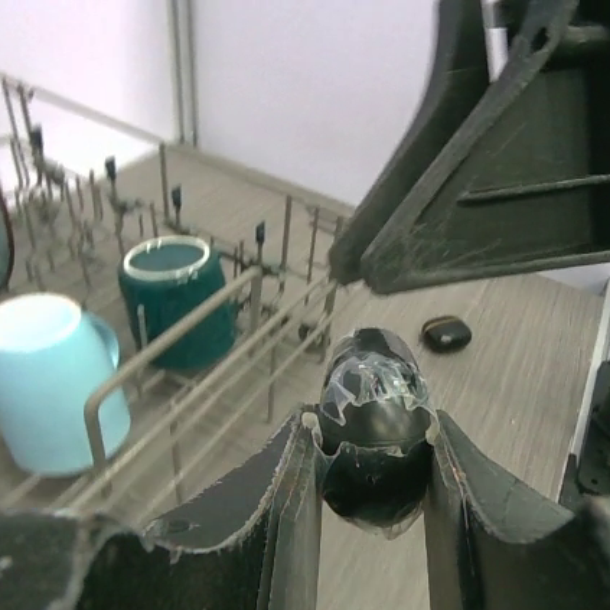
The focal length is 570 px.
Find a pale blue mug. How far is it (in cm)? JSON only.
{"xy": [48, 352], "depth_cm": 34.0}
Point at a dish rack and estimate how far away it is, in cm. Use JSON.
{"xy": [74, 219], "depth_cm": 62.1}
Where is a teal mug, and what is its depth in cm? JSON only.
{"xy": [168, 274], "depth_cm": 43.5}
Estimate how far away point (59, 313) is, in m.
0.360
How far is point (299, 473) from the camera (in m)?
0.099
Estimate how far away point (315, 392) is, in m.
0.542
